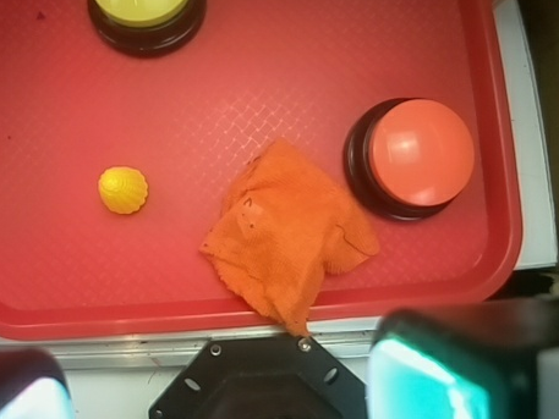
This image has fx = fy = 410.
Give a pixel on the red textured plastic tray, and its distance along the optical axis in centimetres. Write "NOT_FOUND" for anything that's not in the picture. (x=3, y=114), 27 cm
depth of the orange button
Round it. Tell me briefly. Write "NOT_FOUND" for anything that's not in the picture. It's 27 cm away.
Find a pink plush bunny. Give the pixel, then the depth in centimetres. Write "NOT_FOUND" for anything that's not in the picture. NOT_FOUND
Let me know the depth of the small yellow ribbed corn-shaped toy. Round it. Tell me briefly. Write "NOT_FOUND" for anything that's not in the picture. Approximately 26 cm.
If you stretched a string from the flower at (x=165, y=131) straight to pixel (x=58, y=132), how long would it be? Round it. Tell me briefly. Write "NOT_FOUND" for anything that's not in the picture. NOT_FOUND
